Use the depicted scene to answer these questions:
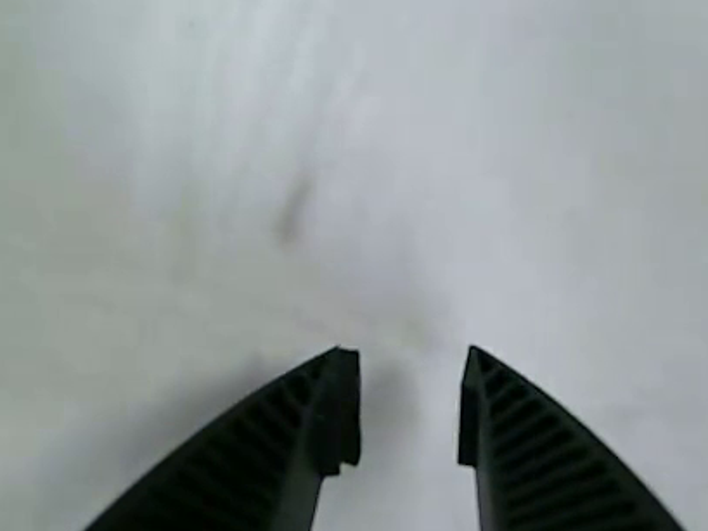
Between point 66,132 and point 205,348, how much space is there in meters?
0.046

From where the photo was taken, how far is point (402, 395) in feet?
0.451

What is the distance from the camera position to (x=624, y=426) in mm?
134

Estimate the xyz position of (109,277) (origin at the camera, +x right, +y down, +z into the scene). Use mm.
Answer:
(-43, 2, 142)

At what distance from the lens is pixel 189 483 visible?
0.100m

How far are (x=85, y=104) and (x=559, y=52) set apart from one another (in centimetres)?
8.5

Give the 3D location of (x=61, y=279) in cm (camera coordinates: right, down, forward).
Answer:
(-5.2, 0.2, 14.3)

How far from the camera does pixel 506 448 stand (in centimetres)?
10.3

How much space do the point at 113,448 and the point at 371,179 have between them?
0.217ft

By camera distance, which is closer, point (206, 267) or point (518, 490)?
point (518, 490)

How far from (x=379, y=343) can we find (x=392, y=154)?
34 mm

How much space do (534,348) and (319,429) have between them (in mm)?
43

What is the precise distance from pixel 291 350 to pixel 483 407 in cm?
4.1

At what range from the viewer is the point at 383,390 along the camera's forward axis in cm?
13.8

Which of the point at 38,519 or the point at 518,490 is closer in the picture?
the point at 518,490

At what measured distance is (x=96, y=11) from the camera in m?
0.144

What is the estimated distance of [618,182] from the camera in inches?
5.35

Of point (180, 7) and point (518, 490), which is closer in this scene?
point (518, 490)

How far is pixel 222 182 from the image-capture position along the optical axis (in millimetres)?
141

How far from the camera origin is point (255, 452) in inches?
4.18

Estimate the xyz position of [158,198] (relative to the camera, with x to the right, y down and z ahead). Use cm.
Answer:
(-3.5, -1.2, 14.2)
